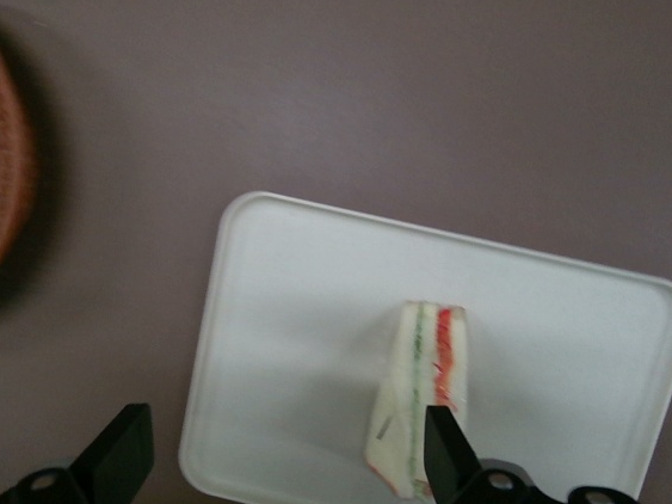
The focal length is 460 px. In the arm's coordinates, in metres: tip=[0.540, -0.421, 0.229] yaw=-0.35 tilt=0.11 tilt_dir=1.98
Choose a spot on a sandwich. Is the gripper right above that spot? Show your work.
Sandwich: pixel (423, 394)
Where the gripper would land: (331, 304)
Error right in the image ~ 0.067 m
Error up in the image ~ -0.055 m
Image right, in the arm's axes = (cos(yaw), sin(yaw)) = (cos(-0.35), sin(-0.35)) = (0.939, -0.343)
Image up, in the arm's axes = (-sin(yaw), cos(yaw)) = (0.343, 0.939)
Move = error right * image right + error up * image up = 0.067 * (0.939, -0.343) + (-0.055) * (0.343, 0.939) = (0.044, -0.075) m
New position = tip + move = (0.540, -0.421) + (0.044, -0.075) = (0.584, -0.496) m
Length of the move = sqrt(0.044**2 + (-0.075)**2) = 0.087 m
Lined up (within 0.02 m)? 0.087 >= 0.02, so no
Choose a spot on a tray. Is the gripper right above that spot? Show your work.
Tray: pixel (300, 317)
Where the gripper would land: (331, 304)
Error right in the image ~ -0.027 m
Error up in the image ~ -0.011 m
Image right, in the arm's axes = (cos(yaw), sin(yaw)) = (cos(-0.35), sin(-0.35)) = (0.939, -0.343)
Image up, in the arm's axes = (-sin(yaw), cos(yaw)) = (0.343, 0.939)
Move = error right * image right + error up * image up = -0.027 * (0.939, -0.343) + (-0.011) * (0.343, 0.939) = (-0.029, -0.001) m
New position = tip + move = (0.540, -0.421) + (-0.029, -0.001) = (0.511, -0.422) m
Length of the move = sqrt((-0.029)**2 + (-0.001)**2) = 0.029 m
Lined up (within 0.02 m)? 0.029 >= 0.02, so no
